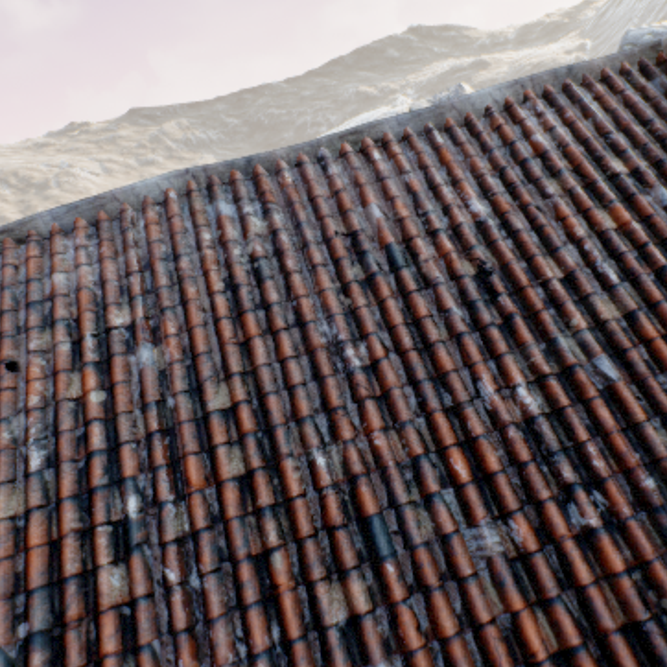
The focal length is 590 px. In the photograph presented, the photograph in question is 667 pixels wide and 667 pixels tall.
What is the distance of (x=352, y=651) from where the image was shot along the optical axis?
3155mm

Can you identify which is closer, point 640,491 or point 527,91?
point 640,491

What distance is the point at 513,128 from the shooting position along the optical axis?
4810mm

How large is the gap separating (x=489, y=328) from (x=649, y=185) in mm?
1807

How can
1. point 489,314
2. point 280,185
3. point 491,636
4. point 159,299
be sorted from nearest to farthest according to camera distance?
point 491,636
point 489,314
point 159,299
point 280,185

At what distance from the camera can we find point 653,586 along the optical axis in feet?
10.3

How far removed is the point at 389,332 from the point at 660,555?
6.37 ft

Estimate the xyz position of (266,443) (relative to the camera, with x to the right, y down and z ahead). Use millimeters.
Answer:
(-408, 646, 3703)

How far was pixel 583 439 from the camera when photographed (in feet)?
11.4

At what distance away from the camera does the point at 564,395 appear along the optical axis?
12.0ft

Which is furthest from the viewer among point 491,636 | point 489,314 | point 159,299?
point 159,299

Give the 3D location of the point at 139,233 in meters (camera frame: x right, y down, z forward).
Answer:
(-1.53, -0.82, 4.62)

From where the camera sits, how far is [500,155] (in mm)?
4636

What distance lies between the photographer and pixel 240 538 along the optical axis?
3408mm

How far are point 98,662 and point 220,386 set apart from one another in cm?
157

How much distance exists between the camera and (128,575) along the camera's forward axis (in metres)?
3.44

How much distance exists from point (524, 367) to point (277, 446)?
1.63m

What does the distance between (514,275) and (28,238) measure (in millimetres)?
3731

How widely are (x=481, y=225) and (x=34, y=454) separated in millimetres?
3380

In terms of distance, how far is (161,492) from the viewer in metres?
3.58

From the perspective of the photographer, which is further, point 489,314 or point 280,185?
point 280,185

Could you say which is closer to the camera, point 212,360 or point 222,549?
point 222,549

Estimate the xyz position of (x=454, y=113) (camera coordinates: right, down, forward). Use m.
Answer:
(1.04, -1.92, 4.89)
